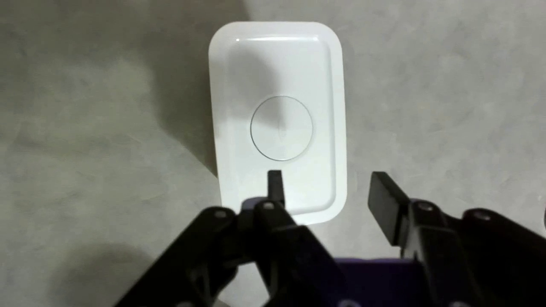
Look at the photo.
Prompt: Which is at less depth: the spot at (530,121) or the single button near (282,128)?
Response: The single button near (282,128)

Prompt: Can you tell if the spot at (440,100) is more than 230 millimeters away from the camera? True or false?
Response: True

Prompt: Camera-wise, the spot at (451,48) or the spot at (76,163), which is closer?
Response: The spot at (76,163)

